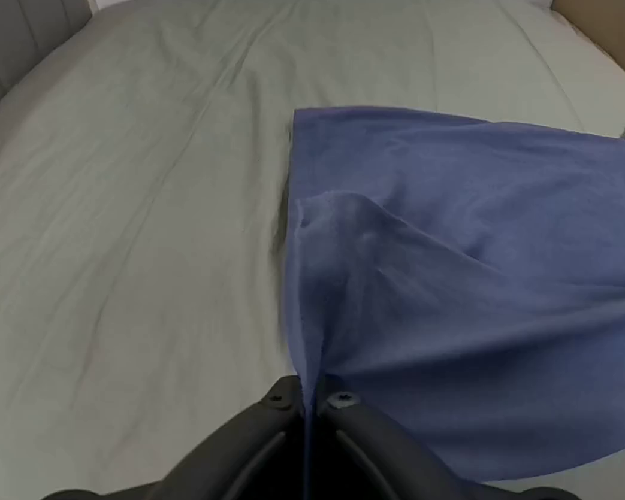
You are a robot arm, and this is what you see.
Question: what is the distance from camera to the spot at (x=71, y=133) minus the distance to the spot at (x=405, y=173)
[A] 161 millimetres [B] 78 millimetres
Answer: B

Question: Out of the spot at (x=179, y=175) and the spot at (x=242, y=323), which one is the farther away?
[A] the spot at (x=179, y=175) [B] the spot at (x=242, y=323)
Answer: A

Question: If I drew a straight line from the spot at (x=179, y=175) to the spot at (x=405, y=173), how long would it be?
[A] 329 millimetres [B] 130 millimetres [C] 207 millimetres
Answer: C

